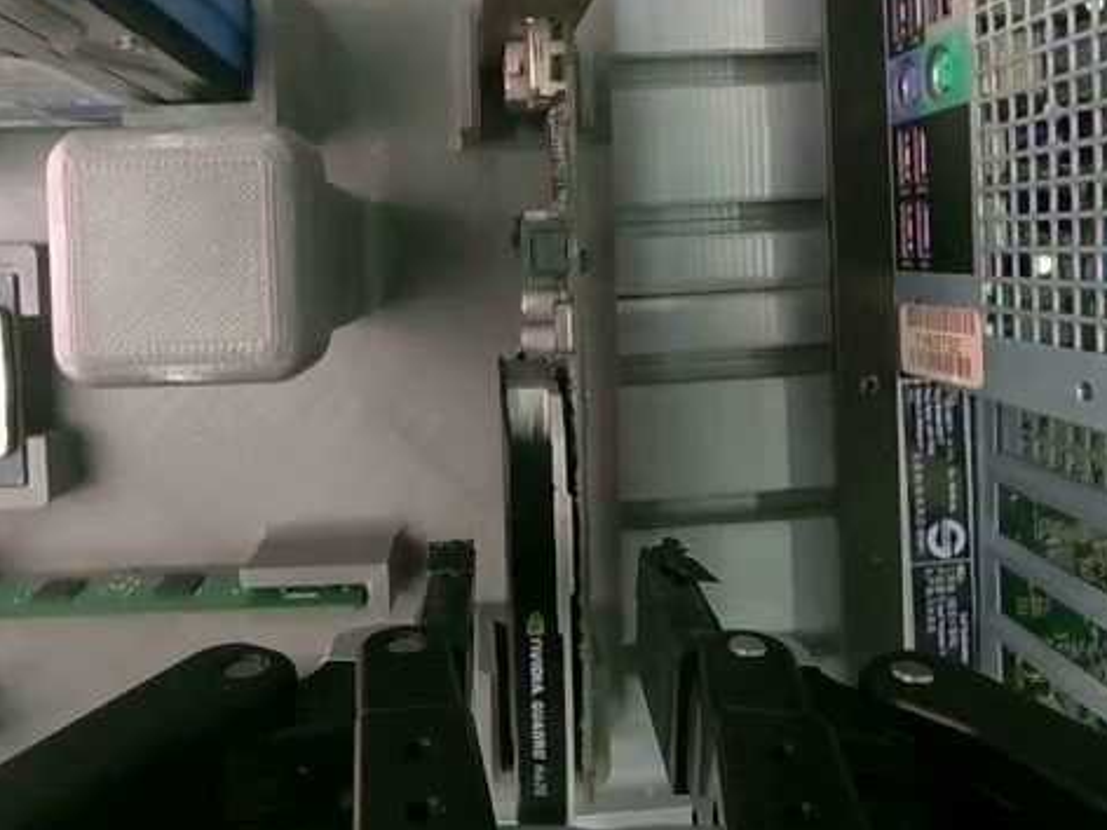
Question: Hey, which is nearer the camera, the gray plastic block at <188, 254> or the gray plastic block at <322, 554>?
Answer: The gray plastic block at <188, 254>.

